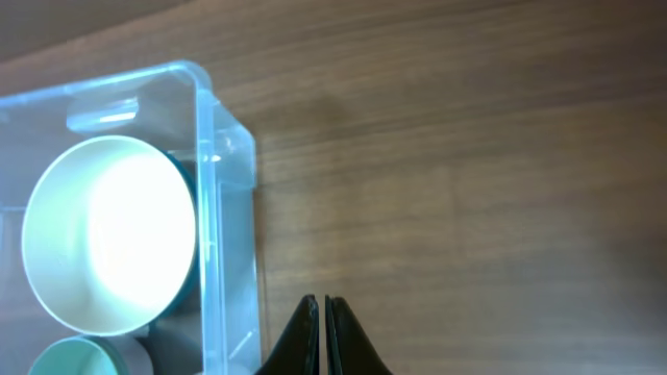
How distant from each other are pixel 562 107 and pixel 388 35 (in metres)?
0.199

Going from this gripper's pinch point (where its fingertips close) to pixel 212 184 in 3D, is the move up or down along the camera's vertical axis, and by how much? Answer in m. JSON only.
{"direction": "up", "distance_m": 0.036}

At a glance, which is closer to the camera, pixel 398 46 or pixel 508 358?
pixel 508 358

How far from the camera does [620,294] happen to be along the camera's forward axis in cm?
30.9

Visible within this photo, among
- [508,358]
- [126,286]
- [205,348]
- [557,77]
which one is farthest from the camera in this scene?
[126,286]

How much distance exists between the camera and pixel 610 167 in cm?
32.5

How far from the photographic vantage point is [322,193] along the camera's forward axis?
37.8cm

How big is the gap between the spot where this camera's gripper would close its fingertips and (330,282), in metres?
0.276

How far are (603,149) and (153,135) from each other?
0.476 meters

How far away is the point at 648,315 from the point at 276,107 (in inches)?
16.59

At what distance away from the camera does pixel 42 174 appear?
1.321 feet

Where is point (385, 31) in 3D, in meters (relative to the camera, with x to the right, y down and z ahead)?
(0.063, -0.179, 0.390)

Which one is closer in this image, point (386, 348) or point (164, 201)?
point (386, 348)

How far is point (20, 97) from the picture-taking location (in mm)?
310

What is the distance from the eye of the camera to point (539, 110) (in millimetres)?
345

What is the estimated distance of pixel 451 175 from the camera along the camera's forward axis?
353 mm

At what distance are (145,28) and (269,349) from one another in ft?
1.459

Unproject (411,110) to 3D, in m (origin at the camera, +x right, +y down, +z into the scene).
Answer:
(0.089, -0.083, 0.371)

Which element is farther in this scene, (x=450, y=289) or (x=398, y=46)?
(x=398, y=46)

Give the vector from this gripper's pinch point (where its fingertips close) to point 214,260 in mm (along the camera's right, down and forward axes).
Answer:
(-91, 24, 170)

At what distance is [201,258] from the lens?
0.864ft

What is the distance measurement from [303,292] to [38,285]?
0.281 meters

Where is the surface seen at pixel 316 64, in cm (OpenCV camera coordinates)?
(-1.7, -14.5, 40.1)

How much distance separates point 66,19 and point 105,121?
264 millimetres

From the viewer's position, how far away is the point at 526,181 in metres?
0.338

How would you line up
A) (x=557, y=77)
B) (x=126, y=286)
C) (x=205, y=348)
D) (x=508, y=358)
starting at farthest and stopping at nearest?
(x=126, y=286), (x=557, y=77), (x=508, y=358), (x=205, y=348)

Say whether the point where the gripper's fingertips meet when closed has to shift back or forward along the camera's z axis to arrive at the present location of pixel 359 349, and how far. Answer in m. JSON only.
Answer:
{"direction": "back", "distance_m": 0.032}
